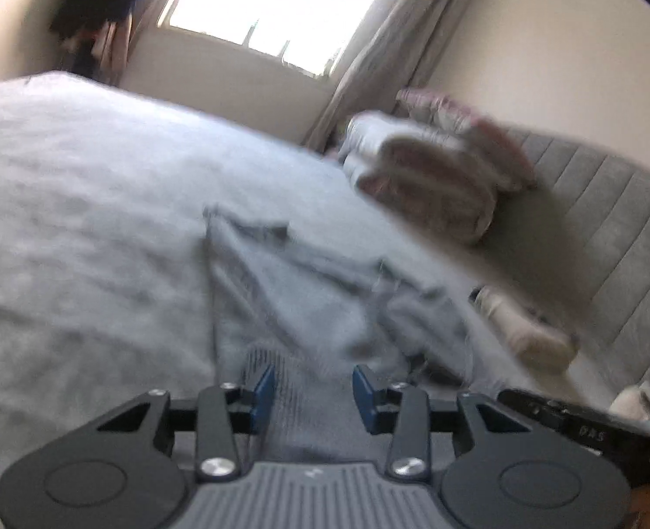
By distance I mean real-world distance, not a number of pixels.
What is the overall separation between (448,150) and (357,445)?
99.7 cm

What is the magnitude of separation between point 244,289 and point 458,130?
1.03m

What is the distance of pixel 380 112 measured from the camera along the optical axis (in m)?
2.19

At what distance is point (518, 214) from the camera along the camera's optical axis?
104.4 centimetres

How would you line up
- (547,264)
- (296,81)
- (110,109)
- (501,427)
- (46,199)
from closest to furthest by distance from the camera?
(501,427) → (46,199) → (110,109) → (547,264) → (296,81)

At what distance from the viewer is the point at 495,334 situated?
0.46 m

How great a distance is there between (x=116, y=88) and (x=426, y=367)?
241.7 centimetres

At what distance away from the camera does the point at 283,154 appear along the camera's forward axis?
99.4 centimetres

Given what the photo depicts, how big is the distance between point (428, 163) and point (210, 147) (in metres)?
0.64

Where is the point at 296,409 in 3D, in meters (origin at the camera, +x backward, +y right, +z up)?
(-0.162, -0.015, -0.077)

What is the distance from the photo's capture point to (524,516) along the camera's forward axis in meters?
0.04

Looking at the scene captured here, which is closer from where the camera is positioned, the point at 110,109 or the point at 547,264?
the point at 110,109

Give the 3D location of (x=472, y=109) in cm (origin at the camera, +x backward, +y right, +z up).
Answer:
(-99.0, 52.4, 56.0)

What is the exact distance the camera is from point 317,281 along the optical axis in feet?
1.04

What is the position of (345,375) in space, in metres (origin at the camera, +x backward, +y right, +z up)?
(-0.211, 0.014, -0.074)

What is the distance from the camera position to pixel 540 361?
447 mm

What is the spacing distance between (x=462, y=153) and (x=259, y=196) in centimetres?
75.9

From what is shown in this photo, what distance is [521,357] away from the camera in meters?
0.43

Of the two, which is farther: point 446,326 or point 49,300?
point 446,326

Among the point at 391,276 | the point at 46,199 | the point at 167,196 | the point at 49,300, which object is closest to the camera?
the point at 49,300

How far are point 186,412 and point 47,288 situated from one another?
0.15 meters

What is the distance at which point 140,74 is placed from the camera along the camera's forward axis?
5.556 ft

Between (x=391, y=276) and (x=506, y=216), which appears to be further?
(x=506, y=216)
